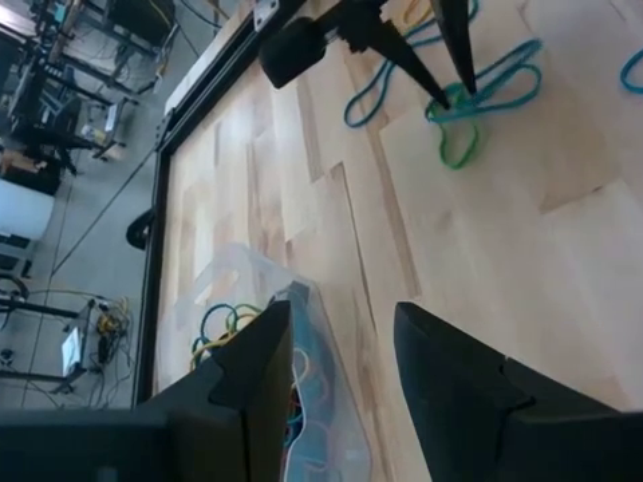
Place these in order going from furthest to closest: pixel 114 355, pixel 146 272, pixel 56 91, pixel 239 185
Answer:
pixel 56 91
pixel 114 355
pixel 146 272
pixel 239 185

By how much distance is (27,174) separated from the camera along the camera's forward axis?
15.537 feet

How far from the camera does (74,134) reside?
13.936ft

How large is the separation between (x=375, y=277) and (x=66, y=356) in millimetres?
3569

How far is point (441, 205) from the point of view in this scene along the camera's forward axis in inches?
12.17

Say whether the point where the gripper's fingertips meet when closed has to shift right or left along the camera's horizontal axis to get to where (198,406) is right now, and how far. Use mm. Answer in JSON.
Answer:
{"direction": "left", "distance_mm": 22}

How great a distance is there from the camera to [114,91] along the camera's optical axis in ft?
13.871

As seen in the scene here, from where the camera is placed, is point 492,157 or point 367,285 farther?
point 367,285

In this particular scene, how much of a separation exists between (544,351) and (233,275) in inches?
12.98

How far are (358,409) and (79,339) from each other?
11.143 feet

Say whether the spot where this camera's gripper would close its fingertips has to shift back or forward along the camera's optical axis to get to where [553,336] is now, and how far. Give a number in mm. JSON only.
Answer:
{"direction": "forward", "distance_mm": 122}

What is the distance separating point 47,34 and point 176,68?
1027mm

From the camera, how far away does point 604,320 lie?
21.7 cm

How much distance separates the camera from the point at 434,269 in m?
0.297

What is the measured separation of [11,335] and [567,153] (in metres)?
5.757

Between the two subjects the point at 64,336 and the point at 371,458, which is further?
the point at 64,336

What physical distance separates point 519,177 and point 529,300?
7.8 centimetres

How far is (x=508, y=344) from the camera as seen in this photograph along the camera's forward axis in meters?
0.247

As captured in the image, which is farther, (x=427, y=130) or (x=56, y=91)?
(x=56, y=91)

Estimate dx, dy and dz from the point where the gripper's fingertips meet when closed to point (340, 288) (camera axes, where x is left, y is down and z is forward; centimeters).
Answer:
(-1.0, 1.9, 24.7)

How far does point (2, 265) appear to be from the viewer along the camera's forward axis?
15.328 ft

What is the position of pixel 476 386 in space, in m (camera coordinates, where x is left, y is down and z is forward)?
(-0.023, 0.022, 0.066)

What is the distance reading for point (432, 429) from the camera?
84 mm

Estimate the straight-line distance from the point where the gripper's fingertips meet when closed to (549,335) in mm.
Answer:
171

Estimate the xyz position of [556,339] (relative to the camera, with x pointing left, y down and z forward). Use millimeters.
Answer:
(-123, 52, 230)

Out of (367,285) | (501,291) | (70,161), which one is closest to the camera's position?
(501,291)

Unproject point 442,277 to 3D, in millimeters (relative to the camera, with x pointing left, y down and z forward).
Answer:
(-80, 24, 291)
